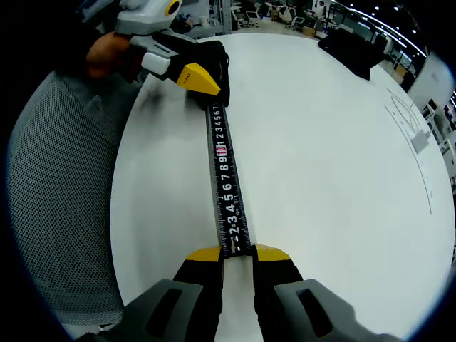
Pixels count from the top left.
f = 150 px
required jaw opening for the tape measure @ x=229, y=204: 2.3 centimetres
